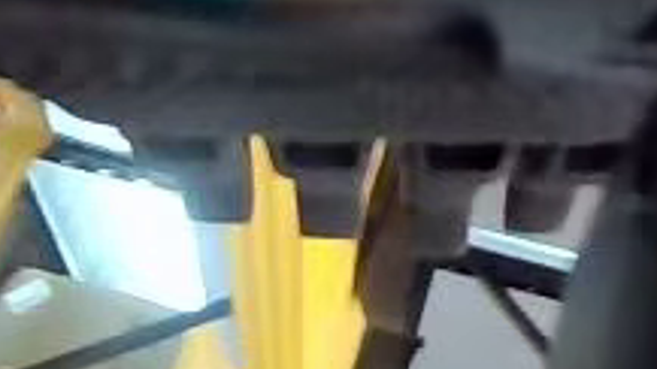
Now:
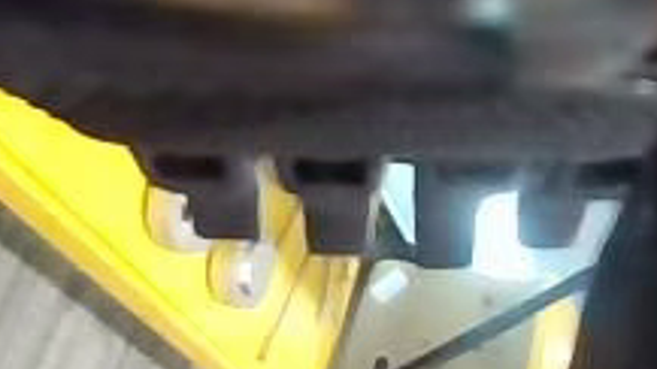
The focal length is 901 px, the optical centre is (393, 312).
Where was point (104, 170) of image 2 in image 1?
out of view
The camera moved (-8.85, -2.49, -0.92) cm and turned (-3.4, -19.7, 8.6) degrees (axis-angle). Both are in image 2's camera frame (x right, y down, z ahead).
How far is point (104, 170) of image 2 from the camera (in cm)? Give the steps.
Same point in image 1: out of view, so can't triangulate
Depth by eye ≈ 84.4 cm
